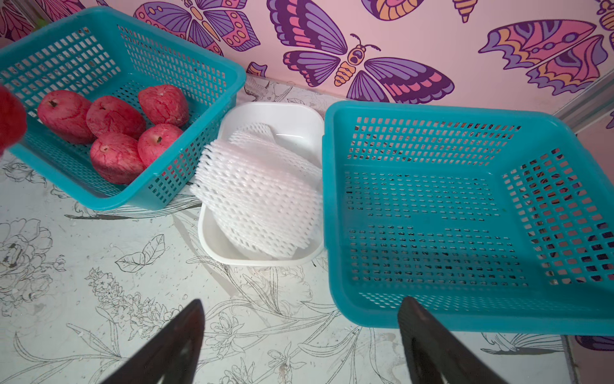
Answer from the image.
(1) Along the viewing direction, how far away is the white plastic tray at (286, 116)?
Solution: 37.2 centimetres
(2) Would the tool's pointing direction hit within 2.2 centimetres of the white plastic tray at (286, 116)? (yes/no)
Solution: no
